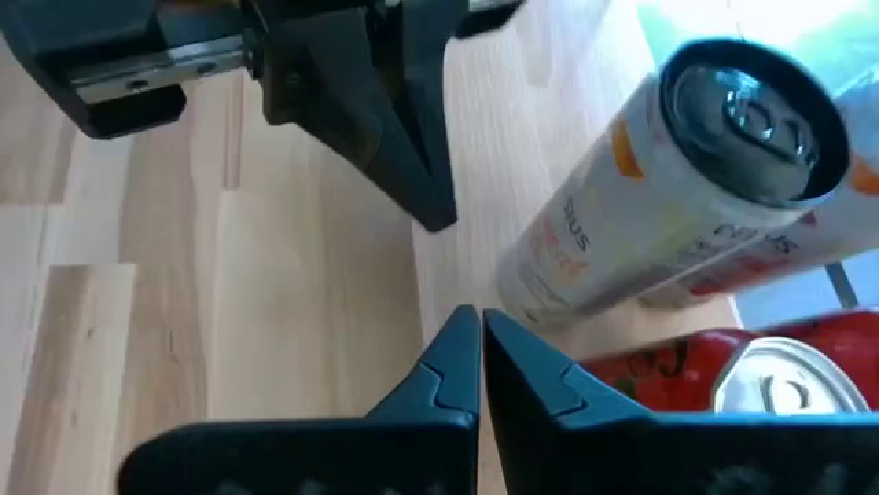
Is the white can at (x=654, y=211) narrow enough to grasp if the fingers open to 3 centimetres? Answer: no
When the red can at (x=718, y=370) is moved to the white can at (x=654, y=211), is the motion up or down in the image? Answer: up
